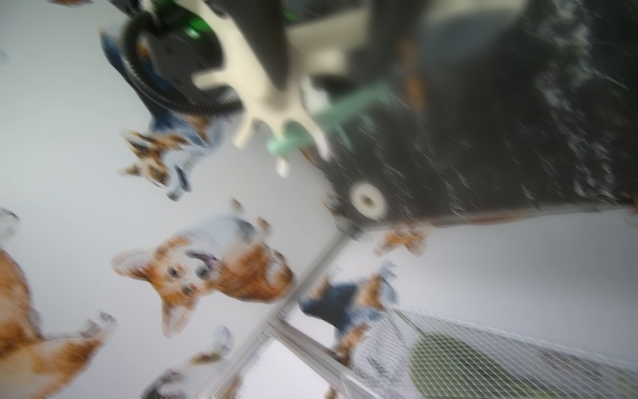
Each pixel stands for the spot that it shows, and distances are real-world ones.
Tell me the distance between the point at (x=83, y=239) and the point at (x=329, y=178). 24.4 inches
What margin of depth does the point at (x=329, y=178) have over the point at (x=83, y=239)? 11.9 inches
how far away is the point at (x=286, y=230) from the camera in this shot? 28.9 inches
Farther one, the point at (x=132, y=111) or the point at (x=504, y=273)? the point at (x=132, y=111)
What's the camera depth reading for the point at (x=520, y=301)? 13.0 inches
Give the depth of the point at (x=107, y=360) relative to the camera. 18.3 inches
